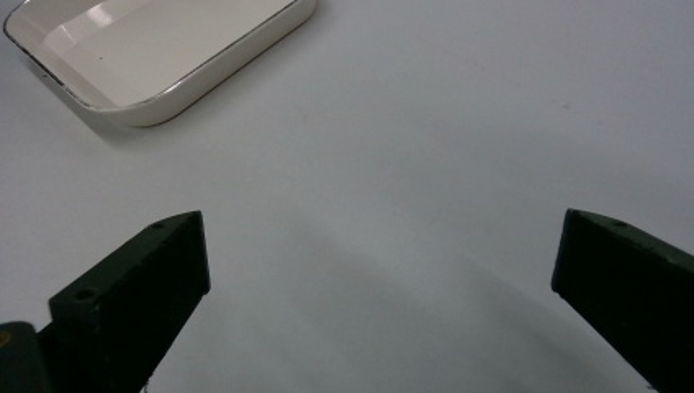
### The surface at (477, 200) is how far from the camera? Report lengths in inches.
5.3 in.

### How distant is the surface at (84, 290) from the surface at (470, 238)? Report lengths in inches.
4.4 in.

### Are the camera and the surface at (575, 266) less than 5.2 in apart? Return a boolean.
True

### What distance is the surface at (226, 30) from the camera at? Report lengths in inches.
8.2 in.

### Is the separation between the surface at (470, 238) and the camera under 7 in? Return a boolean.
True

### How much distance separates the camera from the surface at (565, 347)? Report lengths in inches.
4.1 in.

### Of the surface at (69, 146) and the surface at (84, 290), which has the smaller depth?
The surface at (84, 290).

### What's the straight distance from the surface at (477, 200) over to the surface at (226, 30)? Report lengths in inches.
6.7 in.

